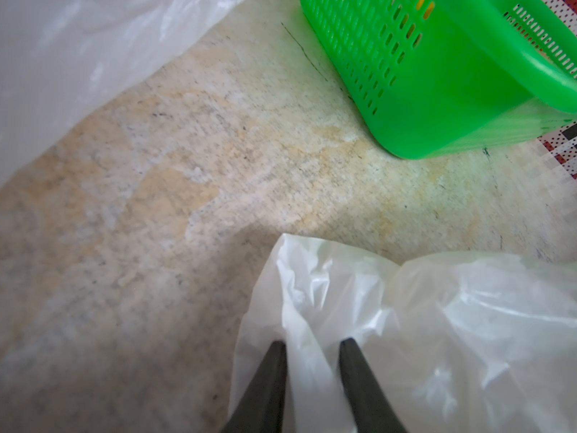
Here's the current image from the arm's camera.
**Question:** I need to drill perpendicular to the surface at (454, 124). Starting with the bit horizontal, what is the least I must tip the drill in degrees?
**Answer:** Approximately 14°

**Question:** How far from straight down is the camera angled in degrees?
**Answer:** Approximately 33°

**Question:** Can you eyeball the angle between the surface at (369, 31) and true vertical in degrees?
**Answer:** Approximately 11°

